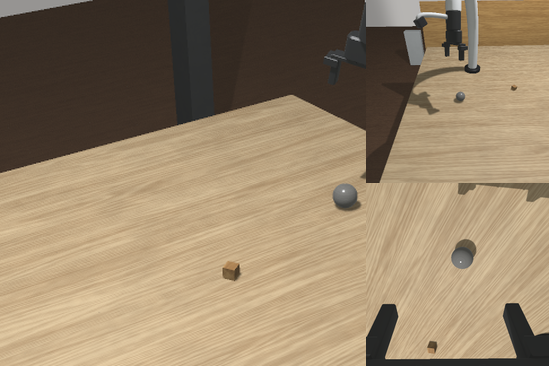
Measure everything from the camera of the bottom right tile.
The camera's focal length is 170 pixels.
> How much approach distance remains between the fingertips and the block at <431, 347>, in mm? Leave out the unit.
151
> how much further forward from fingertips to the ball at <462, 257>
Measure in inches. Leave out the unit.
5.9
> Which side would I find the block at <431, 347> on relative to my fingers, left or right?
left
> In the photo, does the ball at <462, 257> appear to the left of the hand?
no
